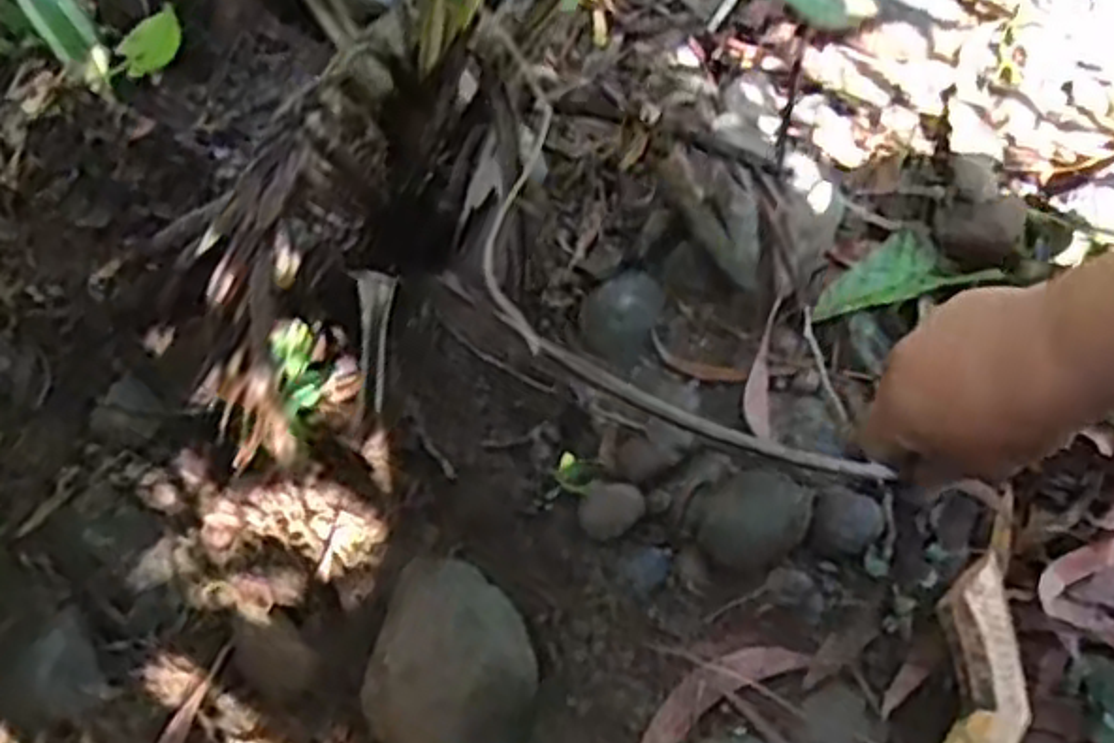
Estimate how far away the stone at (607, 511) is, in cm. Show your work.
Opposite edges: (577, 511), (646, 511)
Real size ≈ 3.8 cm
Size in the image = 646 - 577 = 69 px
Focal length ≈ 1110 px
Depth = focal length * real size / size in the image = 1110 * 3.8 / 69 = 61.1 cm
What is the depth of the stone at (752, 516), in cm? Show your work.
Opposite edges: (691, 522), (809, 522)
Real size ≈ 6.6 cm
Size in the image = 809 - 691 = 118 px
Depth = focal length * real size / size in the image = 1110 * 6.6 / 118 = 62.1 cm
